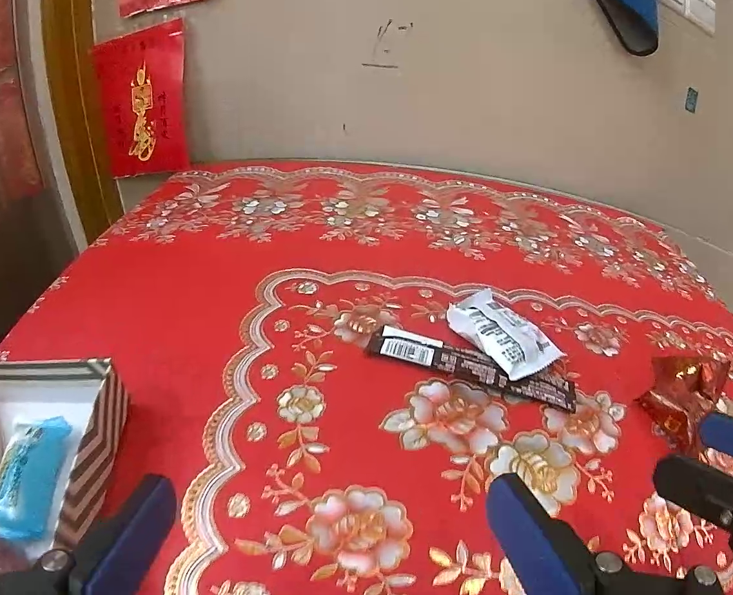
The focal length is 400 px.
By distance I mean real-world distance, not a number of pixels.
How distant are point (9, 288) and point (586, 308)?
728 millimetres

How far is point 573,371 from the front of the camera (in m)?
0.263

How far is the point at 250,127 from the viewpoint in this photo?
56.5 centimetres

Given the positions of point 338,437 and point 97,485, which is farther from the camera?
point 338,437

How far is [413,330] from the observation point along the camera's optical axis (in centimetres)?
27.9

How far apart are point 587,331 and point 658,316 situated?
0.130 meters

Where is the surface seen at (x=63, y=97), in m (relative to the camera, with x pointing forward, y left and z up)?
(0.424, 0.448, 0.342)

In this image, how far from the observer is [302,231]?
0.387 m

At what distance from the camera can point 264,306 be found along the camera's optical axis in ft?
0.944

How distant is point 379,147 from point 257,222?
0.279 meters

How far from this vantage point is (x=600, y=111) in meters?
0.523

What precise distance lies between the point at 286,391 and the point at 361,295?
109 millimetres

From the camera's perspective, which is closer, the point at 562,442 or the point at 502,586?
the point at 502,586

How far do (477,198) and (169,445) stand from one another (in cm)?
46.3

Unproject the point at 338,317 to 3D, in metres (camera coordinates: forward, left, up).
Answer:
(0.282, 0.020, -0.014)

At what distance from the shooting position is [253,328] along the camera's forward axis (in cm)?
26.6

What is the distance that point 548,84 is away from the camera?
0.510m

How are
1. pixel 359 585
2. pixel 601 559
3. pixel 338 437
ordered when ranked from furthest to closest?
pixel 338 437 > pixel 359 585 > pixel 601 559

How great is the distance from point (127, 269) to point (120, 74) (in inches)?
16.71

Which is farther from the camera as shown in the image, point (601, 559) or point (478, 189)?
point (478, 189)

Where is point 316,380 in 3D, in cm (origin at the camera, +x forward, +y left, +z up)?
(23.3, 3.0, -5.0)

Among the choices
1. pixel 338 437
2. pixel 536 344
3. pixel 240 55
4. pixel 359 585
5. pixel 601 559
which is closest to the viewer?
pixel 601 559

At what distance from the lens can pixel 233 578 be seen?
0.436 feet
